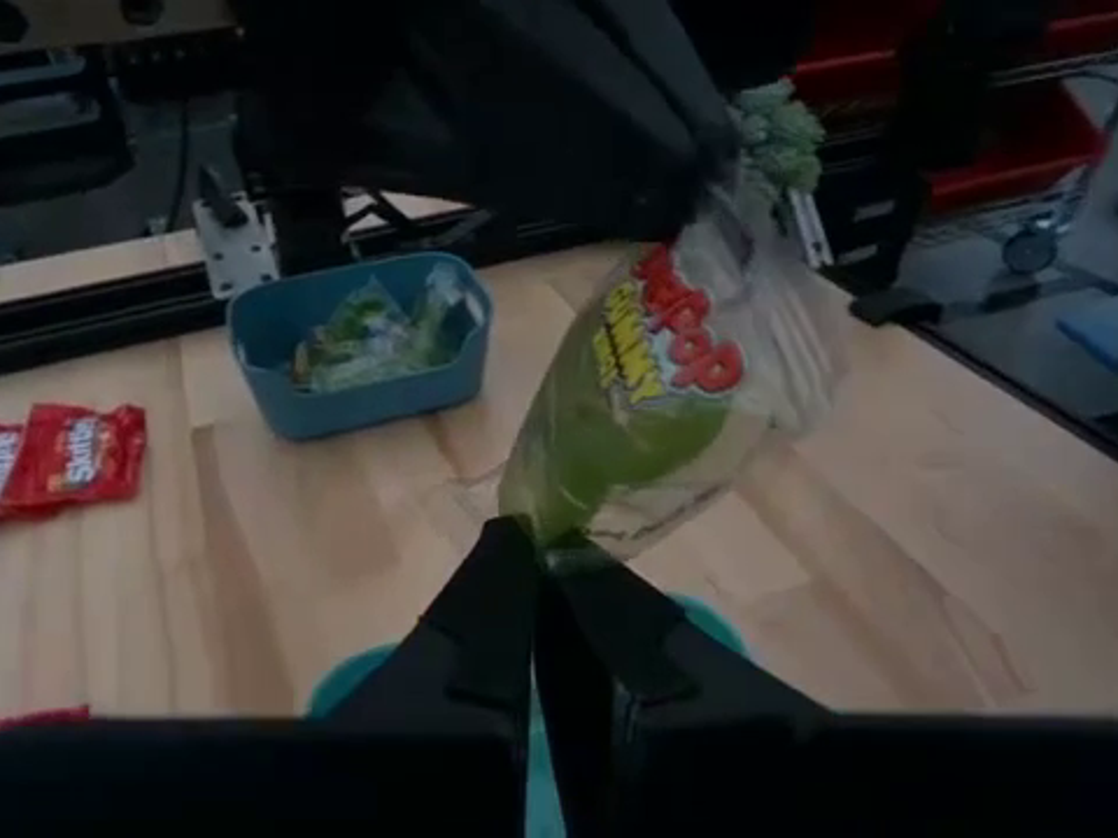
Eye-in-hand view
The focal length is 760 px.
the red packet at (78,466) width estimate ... 6.8 cm
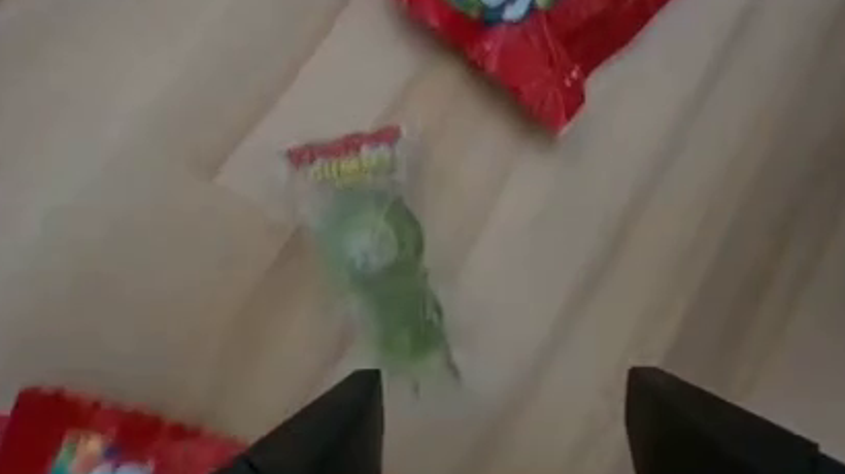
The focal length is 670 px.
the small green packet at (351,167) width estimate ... 2.3 cm
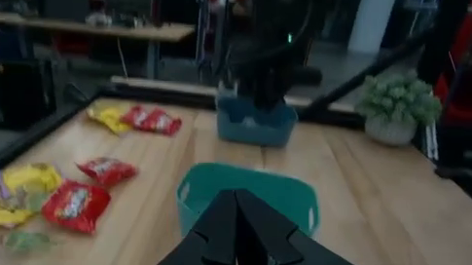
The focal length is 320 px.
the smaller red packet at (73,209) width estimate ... 6.5 cm
